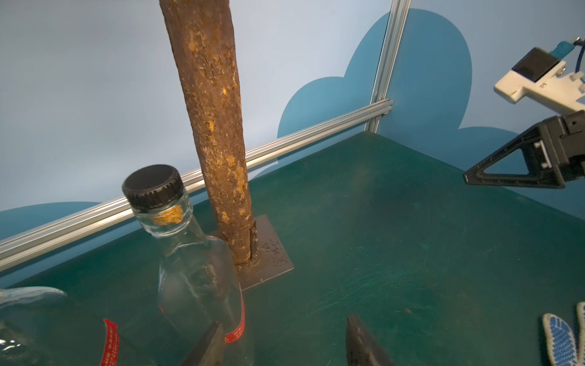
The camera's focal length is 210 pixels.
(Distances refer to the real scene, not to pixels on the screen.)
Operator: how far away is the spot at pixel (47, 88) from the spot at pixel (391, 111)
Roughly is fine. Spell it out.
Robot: Eighty-two centimetres
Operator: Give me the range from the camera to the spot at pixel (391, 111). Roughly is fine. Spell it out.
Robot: Seventy-five centimetres
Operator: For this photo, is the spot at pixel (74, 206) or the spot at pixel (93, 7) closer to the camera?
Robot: The spot at pixel (93, 7)
